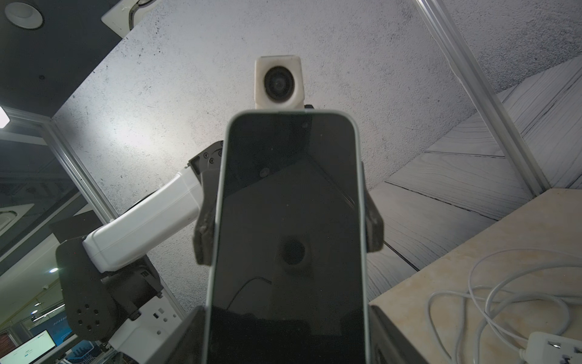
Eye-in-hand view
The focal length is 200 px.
To point the jaws dead-on at the phone seen at (296, 154), how much should they move horizontally and vertically in the gripper's frame? No need to be exact.
0cm to the right, 6cm up
